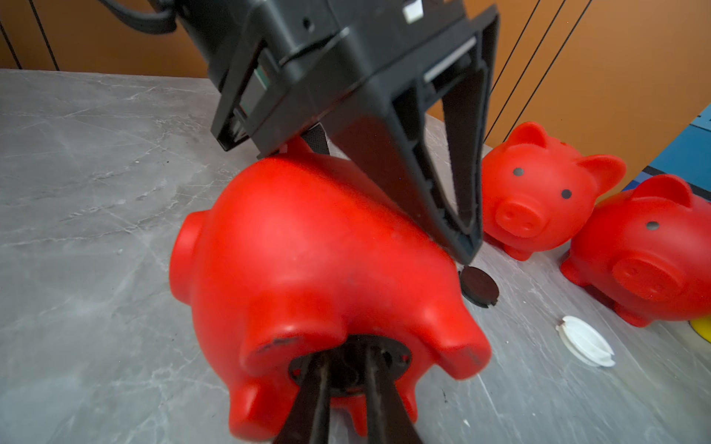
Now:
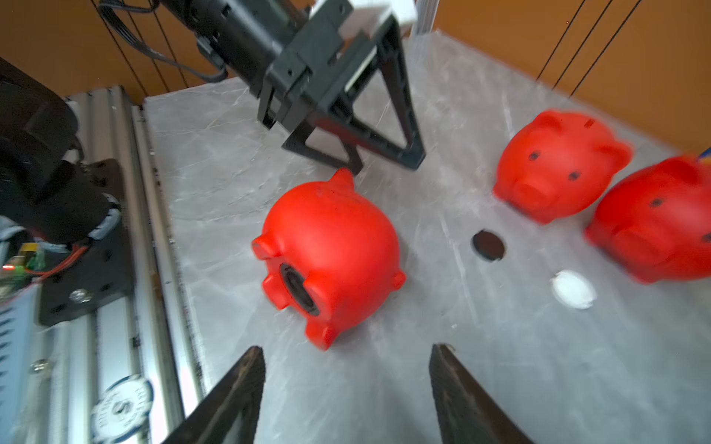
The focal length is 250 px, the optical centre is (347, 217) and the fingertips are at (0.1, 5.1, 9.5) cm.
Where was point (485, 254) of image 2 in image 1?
[476, 297]
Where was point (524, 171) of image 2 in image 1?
[507, 190]
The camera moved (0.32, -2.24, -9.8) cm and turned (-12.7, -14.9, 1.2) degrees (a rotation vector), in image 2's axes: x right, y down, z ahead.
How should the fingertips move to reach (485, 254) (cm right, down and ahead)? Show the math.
Same point in image 1: (476, 297)
Lens distortion: small
With the camera's turn undone = (476, 297) rotated by (12.7, 14.9, -1.2) degrees = (565, 244)
Parallax in x = 565 − 485 = 80 px
Pixels from centre = 565 − 347 = 218 px
Depth = (focal length × move right − pixels from centre × move ahead) / parallax = (250 × 0.32 − 218 × (-9.8)) / 80 = (80 − (-2136.4)) / 80 = 2216.4 / 80 = 27.7 cm
Right of the camera ≈ 15.2 cm
Down from the camera ≈ 3.9 cm
Offset = (right, down, depth) − fingertips = (15.2, 3.9, 27.7) − (0.1, 5.1, 9.5) = (15.1, -1.2, 18.2) cm
Would the fingertips close on that exact spot? no
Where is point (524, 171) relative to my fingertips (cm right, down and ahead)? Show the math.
Same point in image 1: (507, 190)
Lens distortion: small
With the camera's turn undone = (507, 190) rotated by (12.7, 14.9, -1.2) degrees = (634, 111)
Parallax in x = 634 − 524 = 110 px
Pixels from centre = 634 − 347 = 287 px
Depth = (focal length × move right − pixels from centre × move ahead) / parallax = (250 × 0.32 − 287 × (-9.8)) / 110 = (80 − (-2812.6)) / 110 = 2892.6 / 110 = 26.3 cm
Right of the camera ≈ 18.6 cm
Down from the camera ≈ -4.5 cm
Offset = (right, down, depth) − fingertips = (18.6, -4.5, 26.3) − (0.1, 5.1, 9.5) = (18.5, -9.6, 16.8) cm
Would the fingertips close on that exact spot? no
